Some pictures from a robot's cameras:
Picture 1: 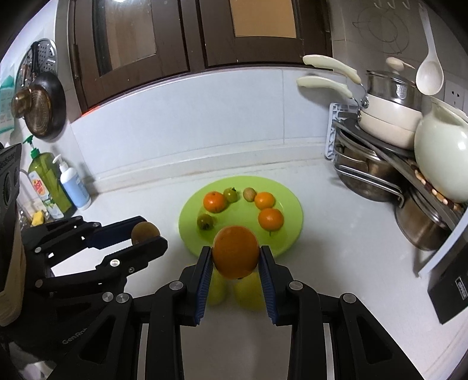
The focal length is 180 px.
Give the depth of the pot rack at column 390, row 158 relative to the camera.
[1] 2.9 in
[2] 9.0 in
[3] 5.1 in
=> [2]
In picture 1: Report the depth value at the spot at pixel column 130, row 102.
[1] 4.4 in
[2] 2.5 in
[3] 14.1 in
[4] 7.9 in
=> [3]
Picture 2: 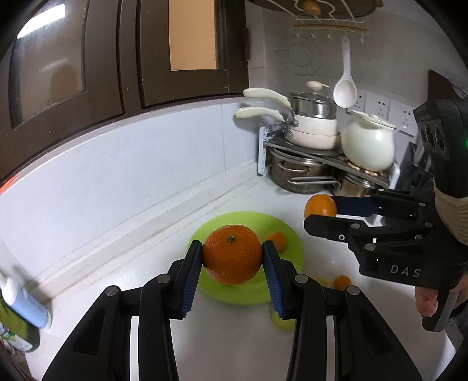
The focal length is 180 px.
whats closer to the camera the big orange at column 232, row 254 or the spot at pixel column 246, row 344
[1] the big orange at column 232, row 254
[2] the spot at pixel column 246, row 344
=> [1]
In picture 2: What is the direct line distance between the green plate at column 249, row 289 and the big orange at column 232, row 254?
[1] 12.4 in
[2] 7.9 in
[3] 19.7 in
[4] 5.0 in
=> [2]
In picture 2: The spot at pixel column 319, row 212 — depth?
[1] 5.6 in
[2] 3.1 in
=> [1]
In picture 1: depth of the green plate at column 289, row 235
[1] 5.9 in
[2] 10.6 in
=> [2]
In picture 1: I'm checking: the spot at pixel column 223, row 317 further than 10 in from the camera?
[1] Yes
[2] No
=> [2]
